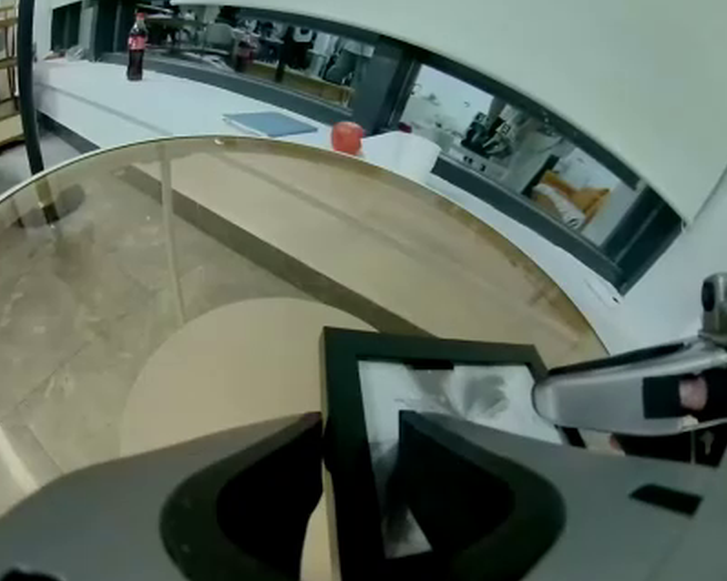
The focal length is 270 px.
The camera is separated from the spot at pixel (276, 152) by 35.2 cm.
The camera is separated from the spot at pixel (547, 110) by 47.2 cm.
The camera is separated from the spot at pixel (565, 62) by 40.0 cm.
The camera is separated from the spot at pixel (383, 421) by 11.5 cm.
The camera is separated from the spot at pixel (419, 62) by 67.1 cm.
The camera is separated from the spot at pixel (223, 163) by 31.9 cm.
